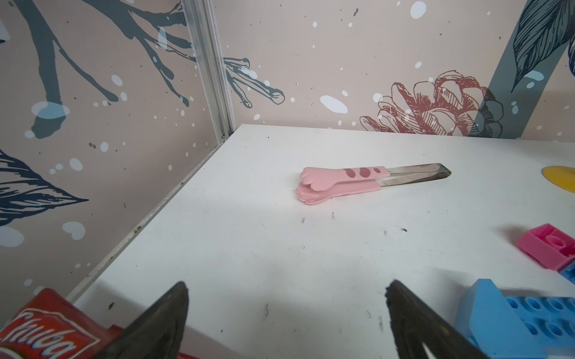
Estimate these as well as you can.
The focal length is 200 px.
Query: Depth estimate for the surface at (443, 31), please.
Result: 35.2 cm.
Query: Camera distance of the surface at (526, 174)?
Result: 30.9 cm.
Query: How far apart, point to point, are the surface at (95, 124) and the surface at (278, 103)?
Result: 32.9 cm.
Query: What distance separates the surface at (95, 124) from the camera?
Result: 26.3 cm.
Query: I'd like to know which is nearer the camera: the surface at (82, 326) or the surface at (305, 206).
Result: The surface at (82, 326).
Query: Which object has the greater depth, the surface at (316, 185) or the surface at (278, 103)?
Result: The surface at (278, 103).
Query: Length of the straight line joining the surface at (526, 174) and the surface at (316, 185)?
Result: 33.3 cm.
